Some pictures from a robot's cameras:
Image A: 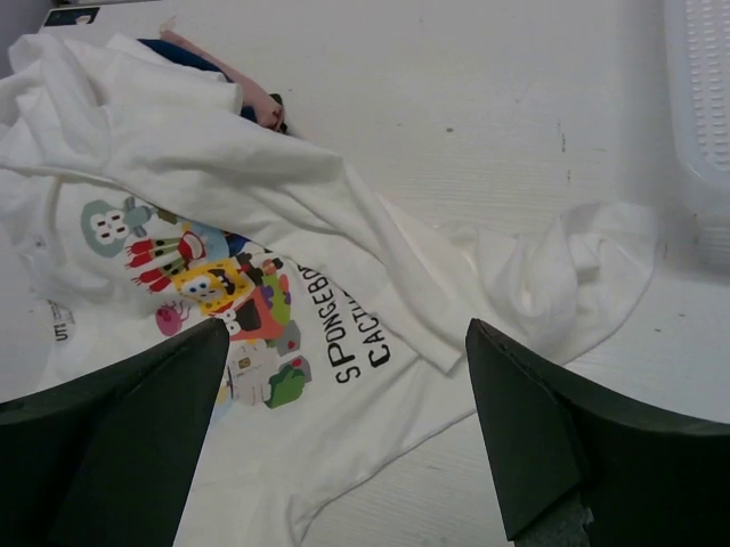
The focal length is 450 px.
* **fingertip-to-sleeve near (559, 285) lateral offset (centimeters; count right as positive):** 14.7
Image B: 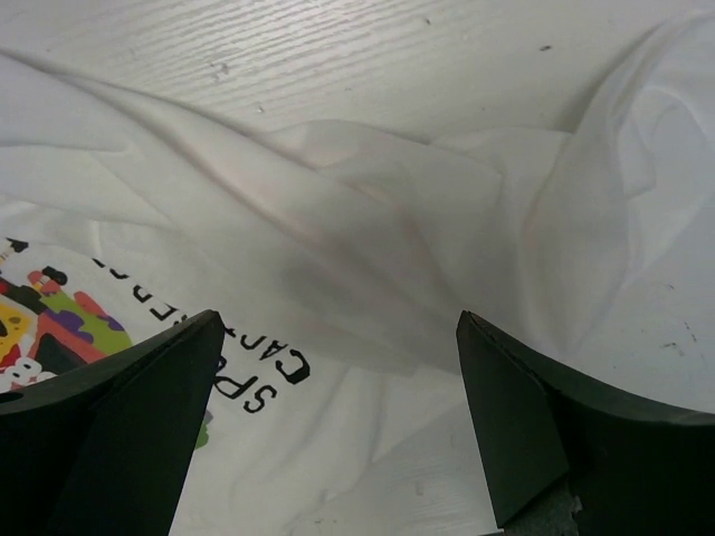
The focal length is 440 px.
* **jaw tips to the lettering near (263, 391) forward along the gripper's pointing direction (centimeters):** 3.0
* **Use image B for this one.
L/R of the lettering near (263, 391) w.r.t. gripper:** left
